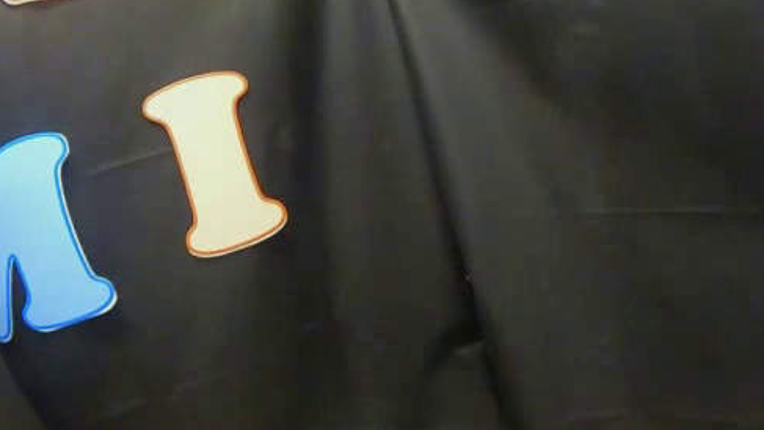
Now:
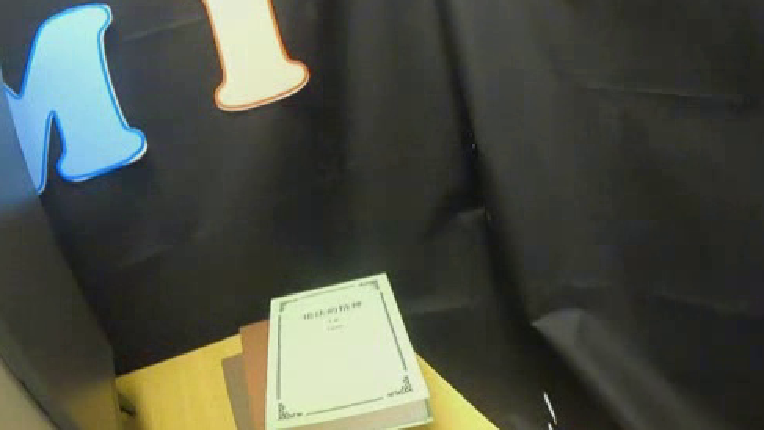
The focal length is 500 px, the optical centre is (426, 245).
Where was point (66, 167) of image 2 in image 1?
[32, 316]
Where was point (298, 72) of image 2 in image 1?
[275, 212]
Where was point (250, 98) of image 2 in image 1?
[224, 242]
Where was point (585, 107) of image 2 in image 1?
[587, 232]
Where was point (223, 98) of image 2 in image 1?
[195, 242]
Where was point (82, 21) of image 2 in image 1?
[36, 151]
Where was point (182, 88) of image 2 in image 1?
[150, 231]
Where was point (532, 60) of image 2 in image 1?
[525, 183]
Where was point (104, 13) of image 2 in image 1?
[60, 143]
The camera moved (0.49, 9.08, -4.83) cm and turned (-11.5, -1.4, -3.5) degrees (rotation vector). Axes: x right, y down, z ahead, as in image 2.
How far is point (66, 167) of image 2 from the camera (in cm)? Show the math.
Match in image 1: (32, 316)
Lens distortion: too large to triangulate
Depth ≈ 55.2 cm
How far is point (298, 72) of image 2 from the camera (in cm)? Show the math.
Match in image 1: (275, 212)
Lens distortion: too large to triangulate
Depth ≈ 72.8 cm
